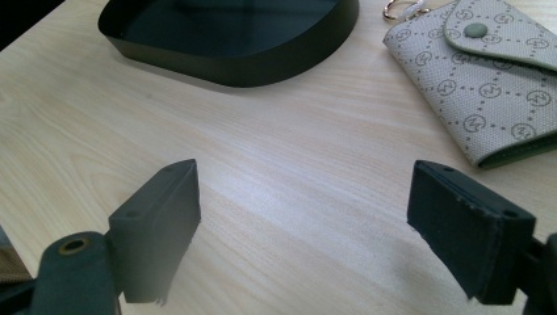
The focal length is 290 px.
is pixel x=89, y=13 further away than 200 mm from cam yep
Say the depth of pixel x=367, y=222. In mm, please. It's about 140 mm away.
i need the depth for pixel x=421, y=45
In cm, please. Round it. Somewhere near 16 cm.
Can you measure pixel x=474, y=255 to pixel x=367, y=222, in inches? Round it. Just about 3 in.
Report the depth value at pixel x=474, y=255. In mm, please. Looks like 69 mm.
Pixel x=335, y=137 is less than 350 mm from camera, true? yep
